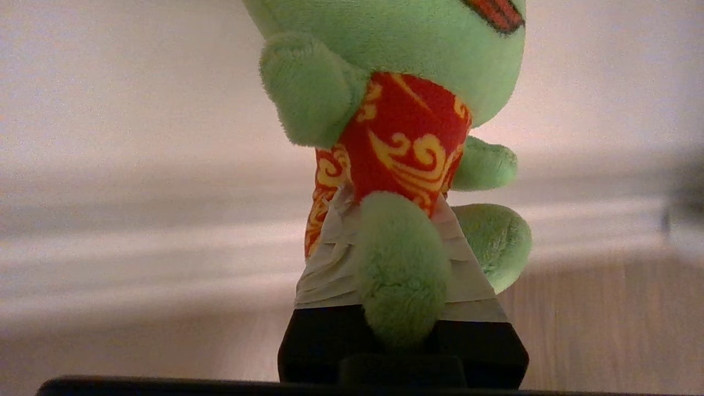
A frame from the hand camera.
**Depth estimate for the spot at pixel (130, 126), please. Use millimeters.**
246 mm

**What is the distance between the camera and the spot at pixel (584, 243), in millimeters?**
356 mm

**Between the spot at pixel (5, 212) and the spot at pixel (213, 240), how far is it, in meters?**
0.13 m

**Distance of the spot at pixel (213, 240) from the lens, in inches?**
11 in

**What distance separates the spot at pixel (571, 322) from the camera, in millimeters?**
488 mm

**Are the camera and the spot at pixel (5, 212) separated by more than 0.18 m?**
yes

